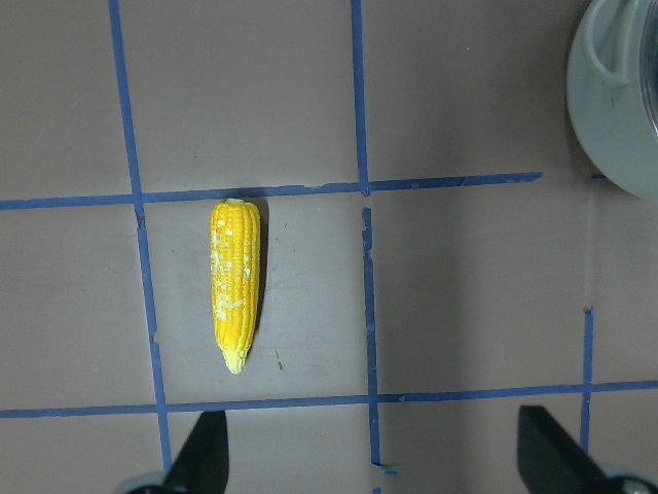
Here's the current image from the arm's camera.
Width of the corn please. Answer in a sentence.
Side to side, the width of the corn is about 4.6 cm.

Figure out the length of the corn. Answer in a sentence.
Along its longest axis, the corn measures 18.1 cm.

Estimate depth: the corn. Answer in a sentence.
The distance from the camera to the corn is 45.8 cm.

